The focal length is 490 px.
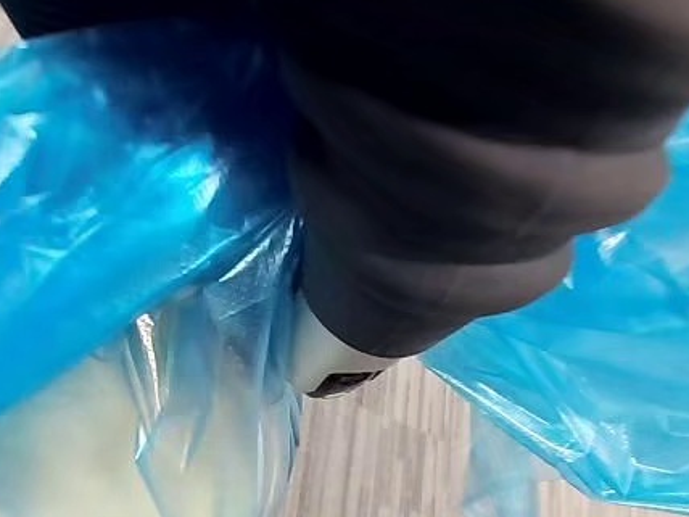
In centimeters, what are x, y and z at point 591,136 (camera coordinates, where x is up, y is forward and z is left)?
(1.6, 6.6, -3.2)

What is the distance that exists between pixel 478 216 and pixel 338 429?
840 mm

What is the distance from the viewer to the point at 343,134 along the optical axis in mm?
75

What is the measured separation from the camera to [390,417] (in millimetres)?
958

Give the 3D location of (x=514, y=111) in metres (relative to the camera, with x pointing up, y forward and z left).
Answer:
(0.018, 0.064, -0.021)

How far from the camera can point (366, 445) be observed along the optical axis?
0.90 m

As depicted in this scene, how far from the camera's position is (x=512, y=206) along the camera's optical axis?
7.0 centimetres

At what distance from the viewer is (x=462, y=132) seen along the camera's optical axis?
6.7 centimetres

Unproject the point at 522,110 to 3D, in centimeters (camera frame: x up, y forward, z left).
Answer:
(1.8, 6.4, -2.2)

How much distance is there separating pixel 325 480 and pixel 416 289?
0.81 m

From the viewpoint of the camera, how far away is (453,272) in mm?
83

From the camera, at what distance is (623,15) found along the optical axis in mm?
55

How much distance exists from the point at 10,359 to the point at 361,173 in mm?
88

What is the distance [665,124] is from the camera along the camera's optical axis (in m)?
0.07

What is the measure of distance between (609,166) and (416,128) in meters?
0.03

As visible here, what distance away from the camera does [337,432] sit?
85.2 centimetres
